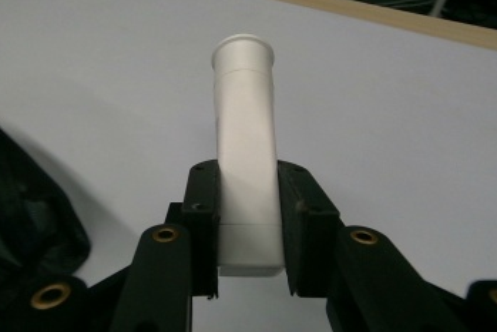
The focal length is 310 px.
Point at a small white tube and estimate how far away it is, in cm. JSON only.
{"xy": [251, 245], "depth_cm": 8.8}
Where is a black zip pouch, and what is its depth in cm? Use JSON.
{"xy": [2, 237], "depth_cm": 13.6}
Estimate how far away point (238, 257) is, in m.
0.087
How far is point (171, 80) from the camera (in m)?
0.279
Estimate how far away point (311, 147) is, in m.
0.218
